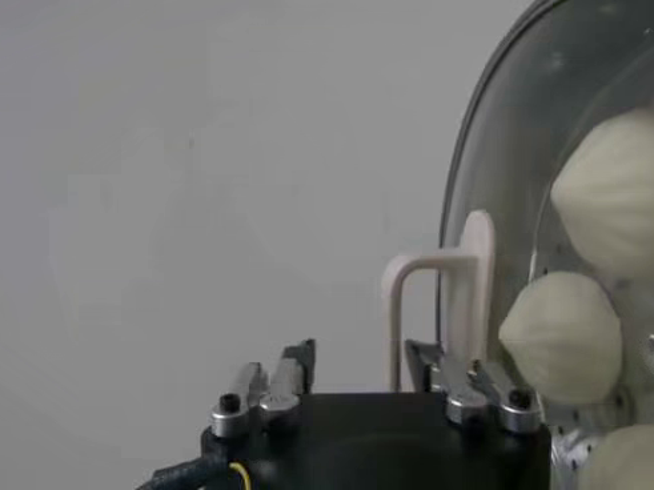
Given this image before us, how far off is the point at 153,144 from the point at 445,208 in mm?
341

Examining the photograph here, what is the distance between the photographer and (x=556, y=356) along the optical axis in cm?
23.6

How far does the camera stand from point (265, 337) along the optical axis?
494 millimetres

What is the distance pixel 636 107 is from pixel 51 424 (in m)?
0.617

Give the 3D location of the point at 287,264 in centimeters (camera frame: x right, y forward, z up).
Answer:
(-4.4, 49.1, -2.2)

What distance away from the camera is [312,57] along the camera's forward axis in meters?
0.482

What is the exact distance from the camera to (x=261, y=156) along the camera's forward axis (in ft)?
1.597

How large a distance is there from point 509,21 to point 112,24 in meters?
0.444

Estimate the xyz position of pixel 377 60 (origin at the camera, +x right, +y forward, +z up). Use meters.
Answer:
(0.056, 0.483, 0.204)

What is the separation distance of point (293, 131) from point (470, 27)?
9.06 inches

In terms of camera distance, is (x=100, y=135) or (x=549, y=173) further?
(x=100, y=135)

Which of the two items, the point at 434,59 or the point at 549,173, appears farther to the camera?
the point at 434,59

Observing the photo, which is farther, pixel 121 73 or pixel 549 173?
pixel 121 73

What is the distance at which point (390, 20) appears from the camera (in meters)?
0.482

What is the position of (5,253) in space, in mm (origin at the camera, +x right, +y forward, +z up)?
(-364, 501, -10)

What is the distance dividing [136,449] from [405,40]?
55.2 cm

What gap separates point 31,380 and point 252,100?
405 mm

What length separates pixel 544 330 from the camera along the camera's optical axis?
0.242 meters

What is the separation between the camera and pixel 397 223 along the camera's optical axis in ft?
1.602

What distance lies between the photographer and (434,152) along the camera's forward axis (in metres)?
0.487

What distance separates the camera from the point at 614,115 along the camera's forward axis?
0.737 feet
